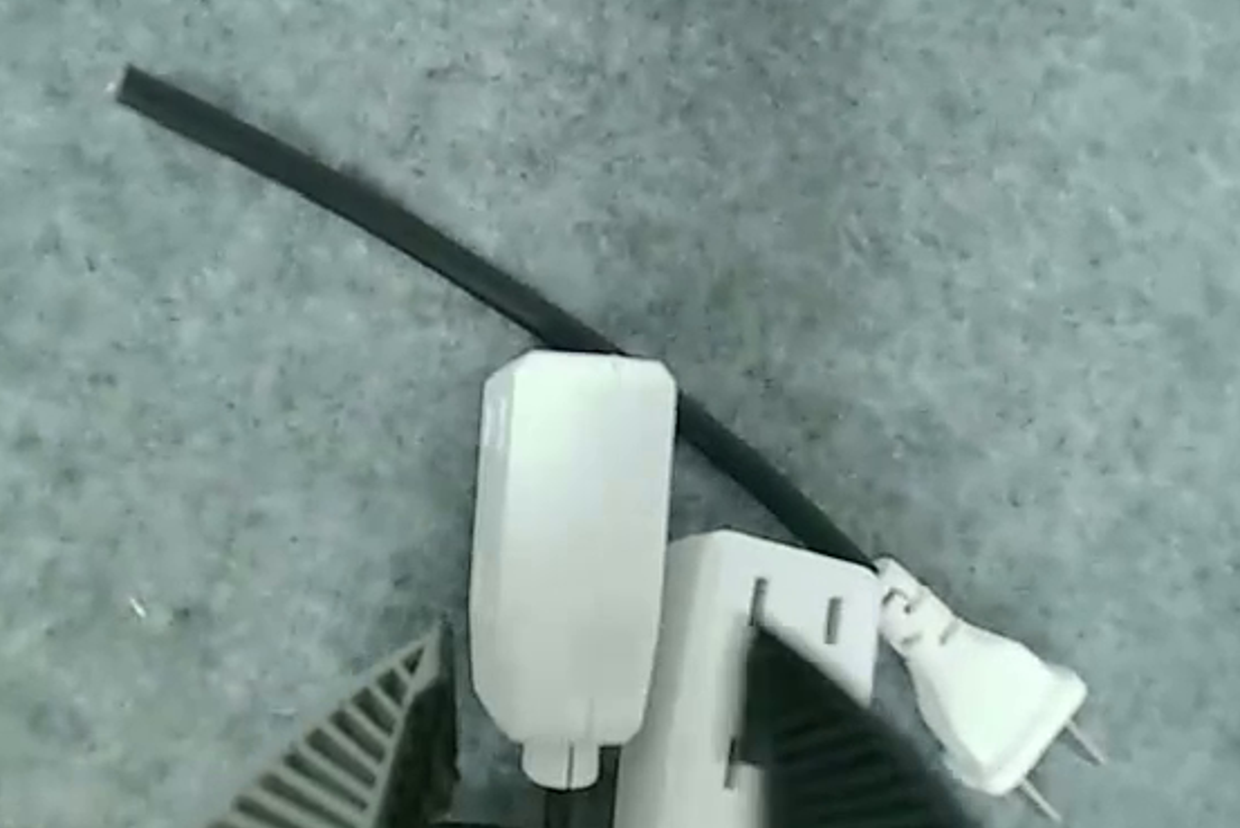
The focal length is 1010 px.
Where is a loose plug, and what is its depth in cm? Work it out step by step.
Location: (981, 696)
Opposite edges: (940, 743), (1004, 638)
Apparent size = sqrt((1004 - 940)^2 + (743 - 638)^2) = 123 px
Real size ≈ 2.1 cm
Depth = focal length * real size / apparent size = 1010 * 2.1 / 123 = 17.2 cm
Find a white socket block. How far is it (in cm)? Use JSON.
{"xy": [568, 528], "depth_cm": 12.8}
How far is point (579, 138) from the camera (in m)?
0.157
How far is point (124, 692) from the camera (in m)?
0.139
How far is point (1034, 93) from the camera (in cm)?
17.9
